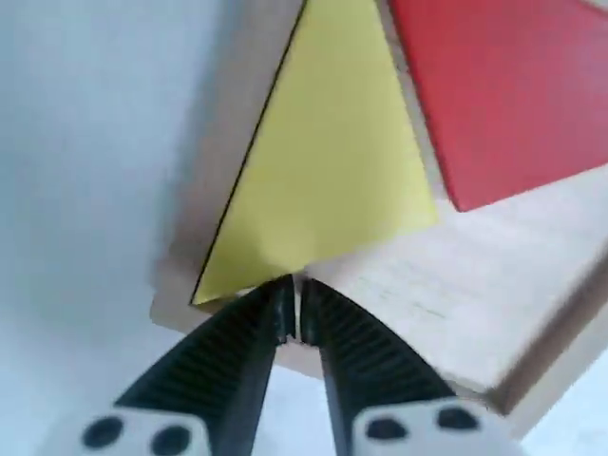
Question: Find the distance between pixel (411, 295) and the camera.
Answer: 13.7 cm.

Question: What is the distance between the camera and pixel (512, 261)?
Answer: 13.1 cm.

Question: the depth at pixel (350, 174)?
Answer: 11.5 cm.

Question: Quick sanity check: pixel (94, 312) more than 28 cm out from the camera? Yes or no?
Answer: No.

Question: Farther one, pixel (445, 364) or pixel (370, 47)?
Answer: Pixel (445, 364).

